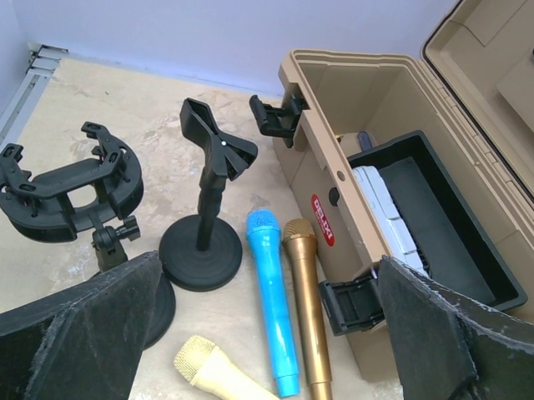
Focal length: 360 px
From the camera's view, is the cream-gold microphone handle at (220, 379) to the left of my hand? Yes or no?
=> yes
Vertical direction only, in the image: which way is the cream-gold microphone handle at (220, 379) from the blue microphone at (262, 227), up or down?
=> down
The cream-gold microphone handle at (220, 379) needs to end up where the gold microphone at (299, 237) is; how far left/right, up/down and forward/back should it go by the camera's axes? (in meters) Round it.
=> right: 0.09 m / up: 0.14 m / forward: 0.12 m
